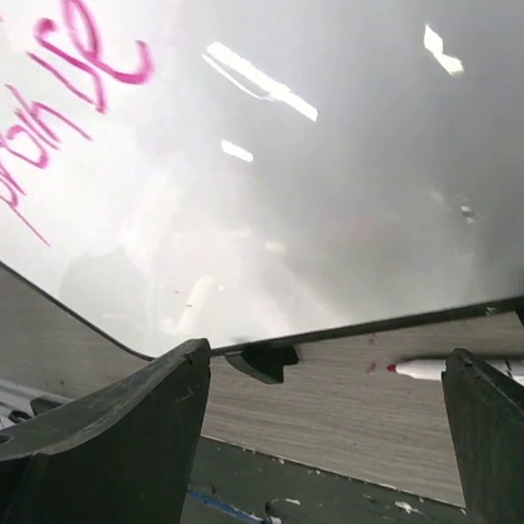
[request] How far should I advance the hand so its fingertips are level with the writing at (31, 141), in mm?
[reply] about 67 mm
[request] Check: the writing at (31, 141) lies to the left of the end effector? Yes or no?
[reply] yes
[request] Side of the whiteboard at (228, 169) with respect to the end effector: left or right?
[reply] left
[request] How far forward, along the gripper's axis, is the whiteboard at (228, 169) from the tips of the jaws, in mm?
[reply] about 41 mm
